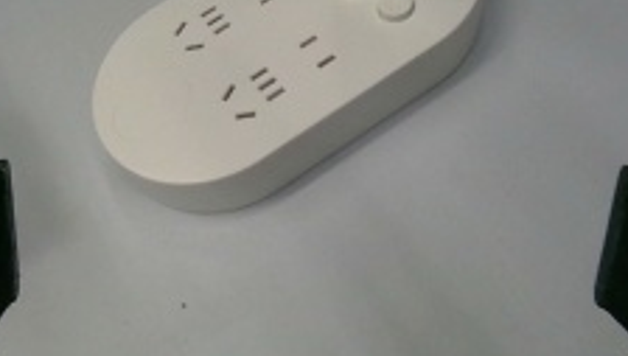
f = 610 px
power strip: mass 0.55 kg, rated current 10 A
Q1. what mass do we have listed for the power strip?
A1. 0.55 kg

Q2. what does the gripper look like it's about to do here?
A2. Probably reaching for the power strip

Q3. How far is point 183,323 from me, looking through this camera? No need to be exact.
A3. 235 mm.

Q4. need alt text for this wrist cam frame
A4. A white rounded power strip on a plain pale surface, with dark gripper tips at the left and right edges.

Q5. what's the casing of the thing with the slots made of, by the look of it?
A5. It looks like white molded plastic.

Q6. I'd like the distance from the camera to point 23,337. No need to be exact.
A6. 241 mm.

